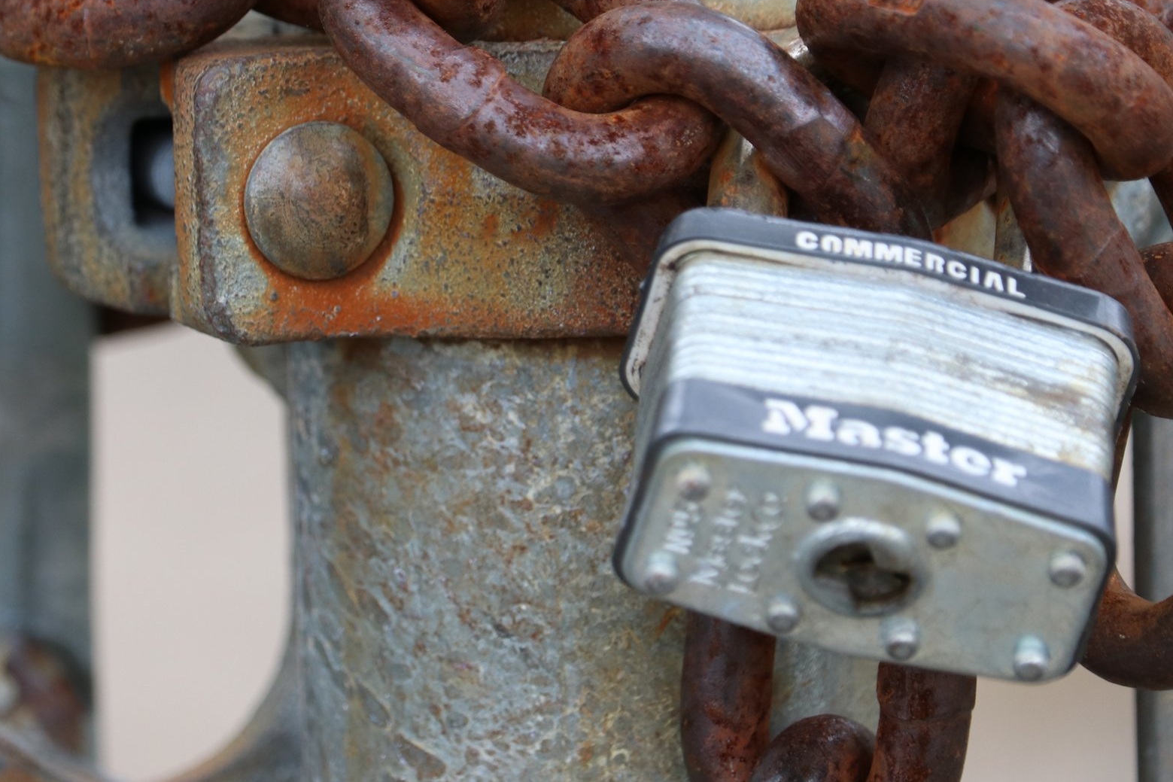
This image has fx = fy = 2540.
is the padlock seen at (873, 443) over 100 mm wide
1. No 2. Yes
1. No
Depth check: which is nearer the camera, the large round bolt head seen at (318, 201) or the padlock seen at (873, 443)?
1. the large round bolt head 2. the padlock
2. the padlock
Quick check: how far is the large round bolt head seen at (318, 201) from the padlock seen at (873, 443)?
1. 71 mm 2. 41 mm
1. 71 mm
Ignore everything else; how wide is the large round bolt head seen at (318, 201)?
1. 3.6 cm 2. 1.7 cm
2. 1.7 cm
